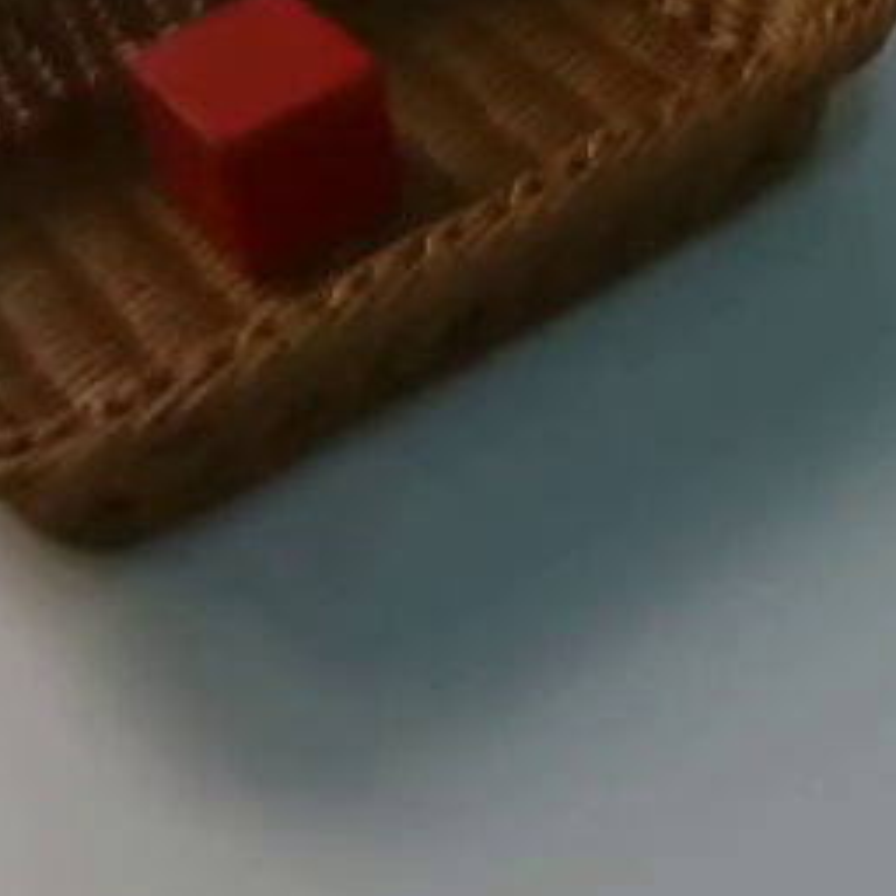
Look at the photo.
Prompt: Would you say the cube @ (264, 110) is wider than 10 cm? Yes or no?
Response: No.

Prompt: distance camera the cube @ (264, 110)
Use cm. Digits only.
Response: 55.7

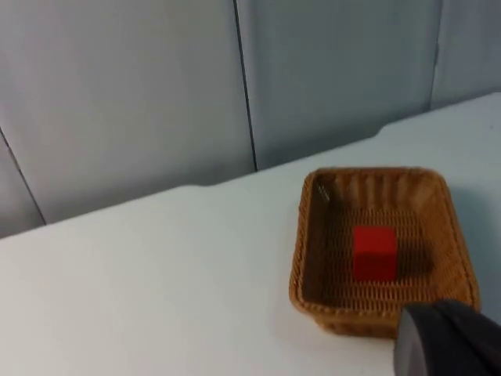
Prompt: Would you say the wicker basket @ (408, 200) is wider than 40 cm? Yes or no?
Response: No.

Prompt: distance camera the wicker basket @ (408, 200)
Use cm. Digits only.
Response: 72.0

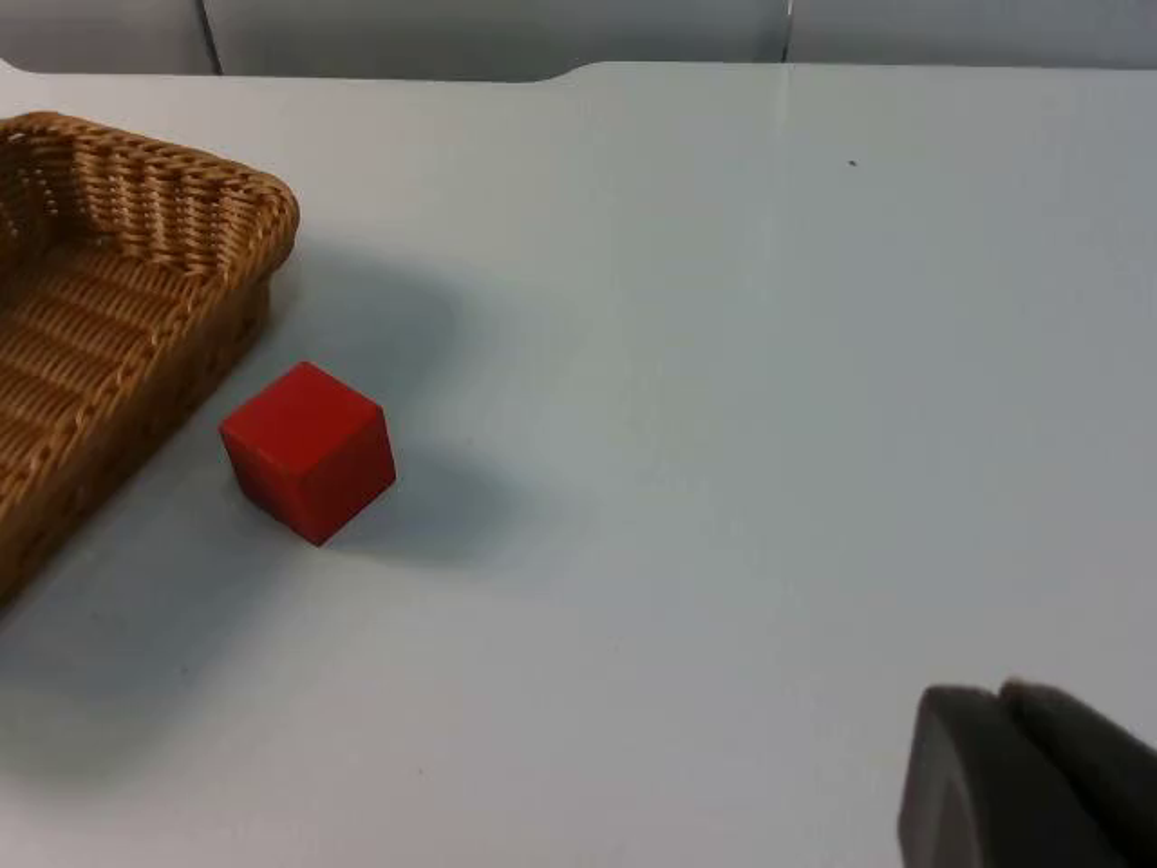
Prompt: distance camera the wicker basket @ (141, 245)
Use cm. Digits only.
Response: 60.3

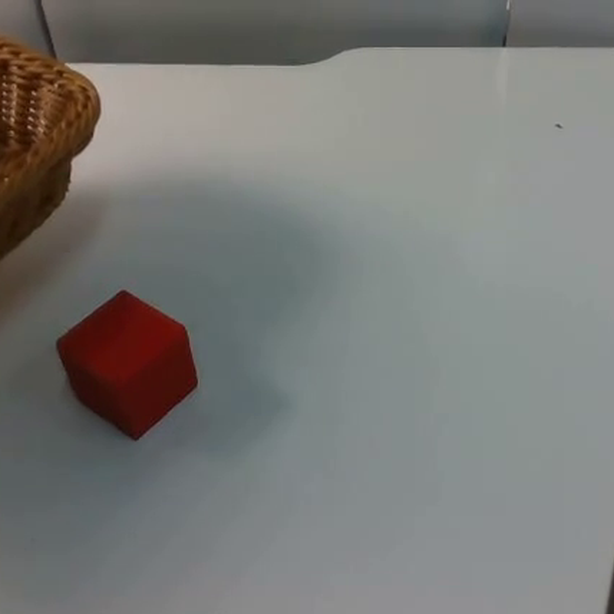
Prompt: distance camera the cube @ (126, 355)
Use cm. Digits only.
Response: 45.7

